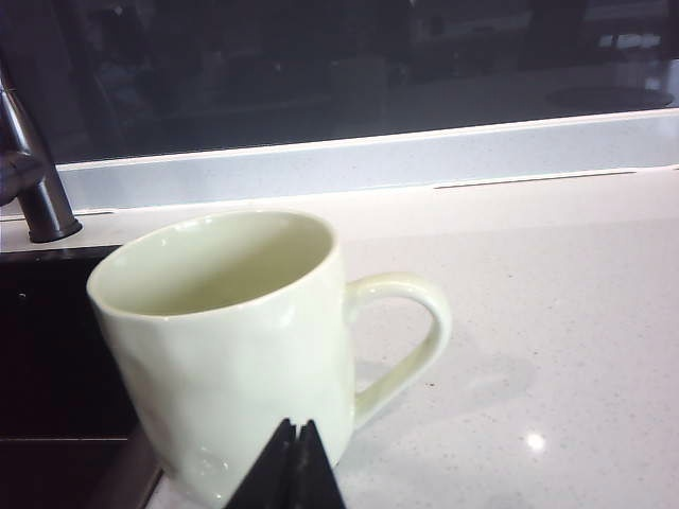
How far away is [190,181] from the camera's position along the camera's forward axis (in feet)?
1.69

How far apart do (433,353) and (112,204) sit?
0.47 m

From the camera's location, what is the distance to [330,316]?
163 mm

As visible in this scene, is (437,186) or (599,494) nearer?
(599,494)

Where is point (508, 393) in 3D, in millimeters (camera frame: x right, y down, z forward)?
(75, 65, 222)

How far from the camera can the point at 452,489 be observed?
181 mm

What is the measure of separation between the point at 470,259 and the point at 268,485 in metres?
0.29

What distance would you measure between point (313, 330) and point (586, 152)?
41.0cm

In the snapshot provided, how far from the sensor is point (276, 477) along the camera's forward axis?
0.08 metres

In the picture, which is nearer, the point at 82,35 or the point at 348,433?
the point at 348,433

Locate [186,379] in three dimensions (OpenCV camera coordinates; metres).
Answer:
(-0.048, 0.038, 0.147)

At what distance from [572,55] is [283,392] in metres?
0.44

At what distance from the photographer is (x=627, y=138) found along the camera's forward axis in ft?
1.50

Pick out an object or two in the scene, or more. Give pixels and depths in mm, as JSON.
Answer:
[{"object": "mug", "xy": [228, 340], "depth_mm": 141}]

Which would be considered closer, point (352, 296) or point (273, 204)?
point (352, 296)

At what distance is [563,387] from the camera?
222 mm

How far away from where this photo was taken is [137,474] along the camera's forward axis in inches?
7.88

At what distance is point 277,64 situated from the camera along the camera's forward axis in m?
0.48
